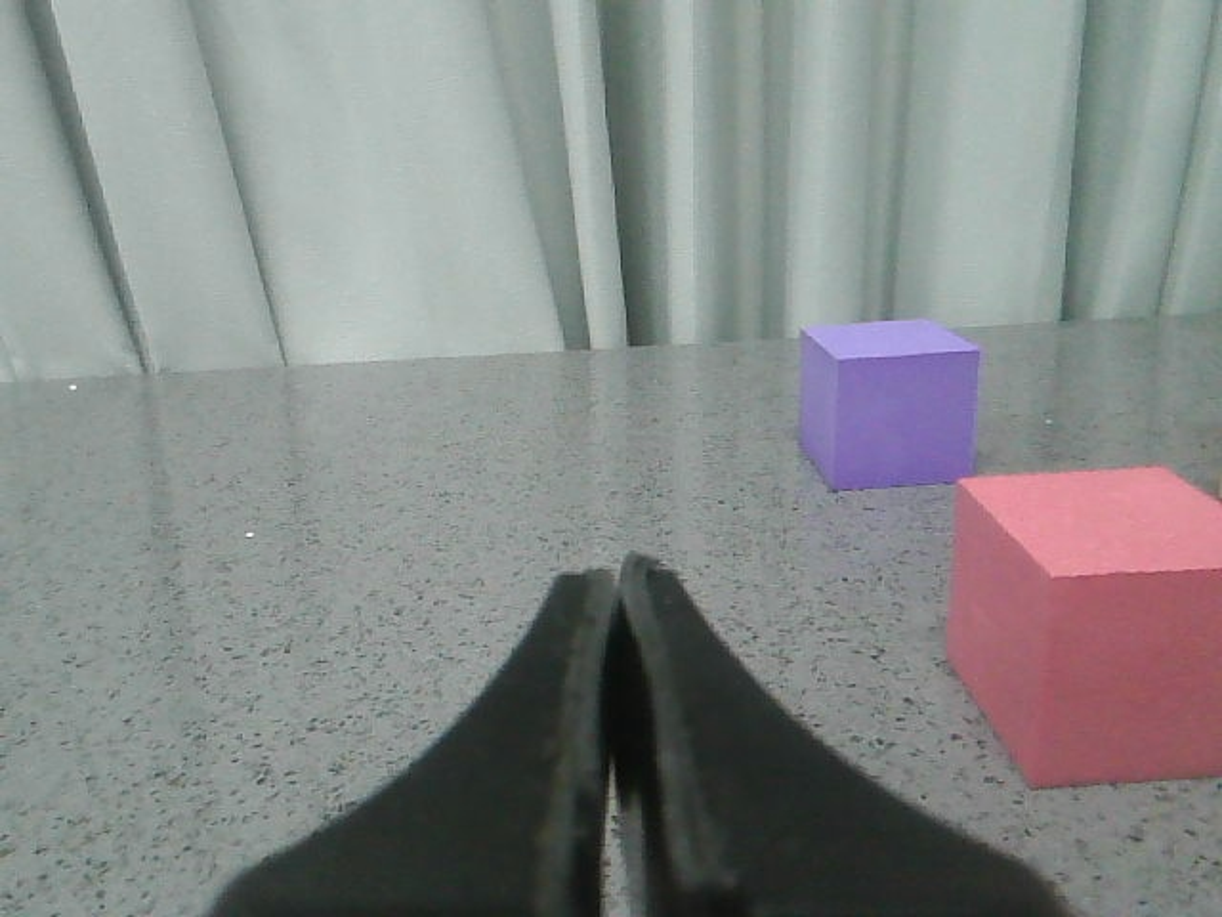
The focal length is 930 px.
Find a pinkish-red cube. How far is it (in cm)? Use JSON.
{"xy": [1098, 619], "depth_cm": 21.7}
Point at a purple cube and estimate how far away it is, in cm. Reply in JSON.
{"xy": [888, 402], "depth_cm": 39.5}
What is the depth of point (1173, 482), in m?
0.257
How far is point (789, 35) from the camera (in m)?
0.618
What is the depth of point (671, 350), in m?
0.649
